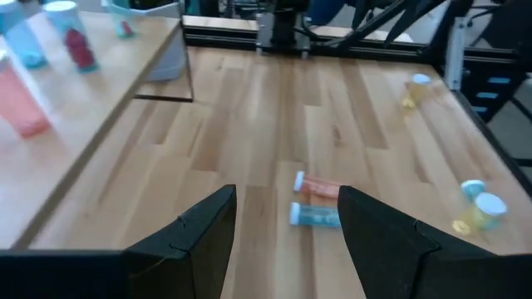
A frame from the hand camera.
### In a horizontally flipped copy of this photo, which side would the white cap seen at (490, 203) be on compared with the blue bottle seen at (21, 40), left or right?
left

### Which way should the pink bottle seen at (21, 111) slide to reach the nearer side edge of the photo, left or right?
left

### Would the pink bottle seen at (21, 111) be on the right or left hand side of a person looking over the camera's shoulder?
left

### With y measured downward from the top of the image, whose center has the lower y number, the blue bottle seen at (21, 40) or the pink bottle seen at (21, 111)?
the blue bottle

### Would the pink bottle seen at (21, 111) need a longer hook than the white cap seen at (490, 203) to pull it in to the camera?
no

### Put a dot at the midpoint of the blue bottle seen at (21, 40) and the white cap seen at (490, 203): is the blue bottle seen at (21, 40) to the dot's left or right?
left

